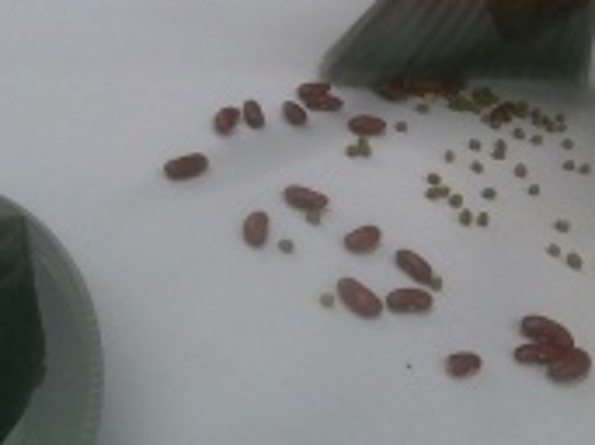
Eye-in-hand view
How much more remote from the camera is the spot at (415,161) than the spot at (92,391) (mm)? -> Roughly 142 mm
How much distance separates the camera from the spot at (415,262) (mm)? -> Roughly 255 mm
Can you tell how far the spot at (12,50) is from the camera (mm)? -> Roughly 333 mm
If you measured straight from the spot at (415,161) to the spot at (12,50) with a ruler, what would you get (mm)? -> Roughly 184 mm
How far is the spot at (408,137) from the spot at (415,262) (mm)? -> Roughly 86 mm
For this image, is the spot at (381,196) less than 600 mm away from the camera? (yes/no) -> Yes
What's the length of the vector from the spot at (381,196) to the spot at (422,245) (mm)? -> Roughly 29 mm
Depth estimate for the spot at (422,245), please. Use mm. -> Roughly 269 mm
